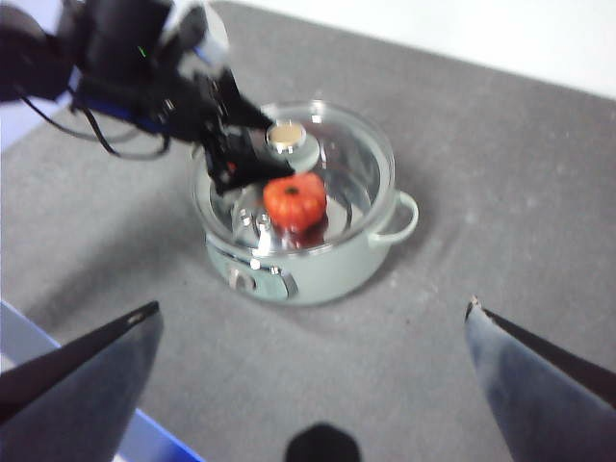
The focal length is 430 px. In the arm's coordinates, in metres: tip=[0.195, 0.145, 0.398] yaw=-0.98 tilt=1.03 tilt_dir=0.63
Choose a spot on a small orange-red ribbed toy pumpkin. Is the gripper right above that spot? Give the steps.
Small orange-red ribbed toy pumpkin: pixel (295, 200)
Spot straight below the gripper: below the image
Gap right in the image ≈ -0.038 m
Gap up in the image ≈ 0.286 m
Image right, in the arm's axes = (cos(yaw), sin(yaw)) = (cos(-0.98), sin(-0.98)) = (0.557, -0.830)
Image up, in the arm's axes = (-sin(yaw), cos(yaw)) = (0.830, 0.557)
Move = gap right × image right + gap up × image up = -0.038 × (0.557, -0.830) + 0.286 × (0.830, 0.557) = (0.216, 0.191) m
Goal = tip + move = (0.195, 0.145) + (0.216, 0.191) = (0.411, 0.336) m
Length of the move = √(0.216² + 0.191²) = 0.288 m
Lined up (within 0.02 m)? 0.288 ≥ 0.02, so no
